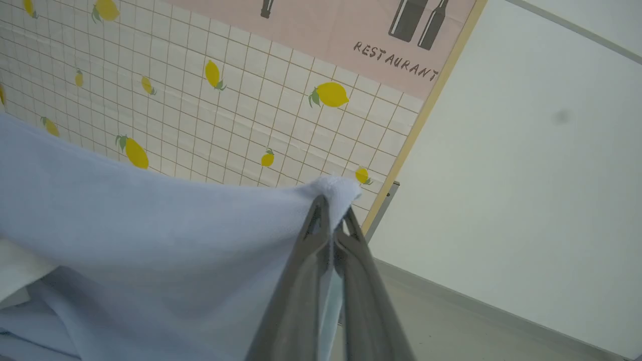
Q1. i need the depth for the spot at pixel (589,125)
Give it in mm.
A1. ~578 millimeters

Q2. What is the depth value of the spot at pixel (346,31) in mm?
A2. ~487 millimeters

Q3. Would you say the spot at pixel (347,157) or the spot at pixel (474,224) is farther from the camera?
A3. the spot at pixel (474,224)

Q4. I'd like to know the distance between the spot at pixel (347,157) and the spot at pixel (589,125). Give it in mm.
A4. ~595 millimeters

Q5. How far back from the lens is the spot at pixel (564,88) in mm?
A5. ~565 millimeters

